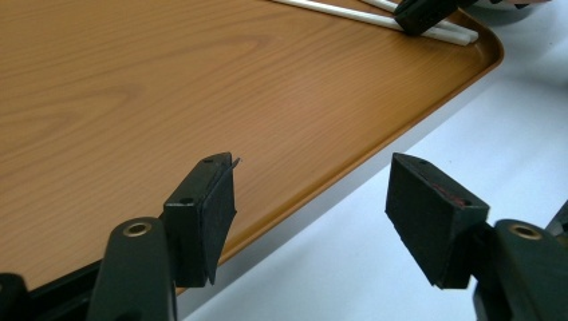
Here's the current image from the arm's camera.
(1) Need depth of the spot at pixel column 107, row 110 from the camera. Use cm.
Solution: 17.3 cm
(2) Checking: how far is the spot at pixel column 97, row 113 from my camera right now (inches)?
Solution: 6.7 in
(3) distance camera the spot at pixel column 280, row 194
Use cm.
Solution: 16.1 cm
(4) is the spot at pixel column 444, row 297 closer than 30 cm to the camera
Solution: yes
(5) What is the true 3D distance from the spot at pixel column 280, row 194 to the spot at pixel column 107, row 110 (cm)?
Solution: 11.5 cm
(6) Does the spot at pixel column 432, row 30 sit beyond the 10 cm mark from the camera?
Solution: yes
